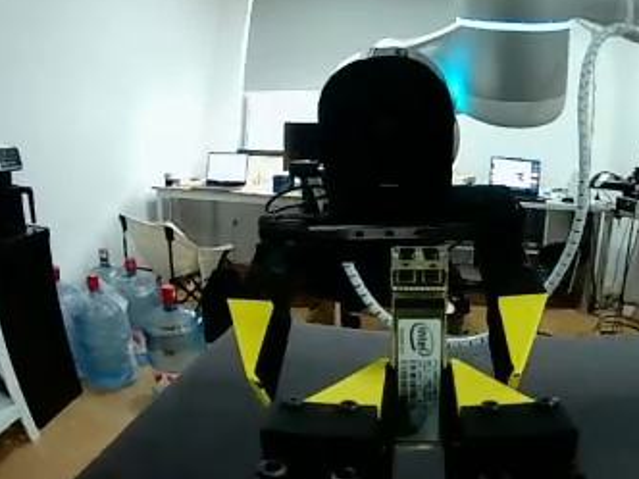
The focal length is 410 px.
whats closer to the camera the spot at (241, 2) or the spot at (634, 410) spot at (634, 410)
The spot at (505, 151) and the spot at (281, 254): which is further from the camera? spot at (505, 151)
If I'm looking through this camera, how far away is the spot at (174, 52)? Give it in cm. Number only. 254
Can you tell how far the spot at (624, 181) is from the camera? Give it in cm. Number only. 186
I want to know how far the spot at (561, 304) is from the camera. Give it in cm. Number only. 234
how far away is the spot at (561, 304) from the spot at (634, 410)
Give it in cm. Number only. 240
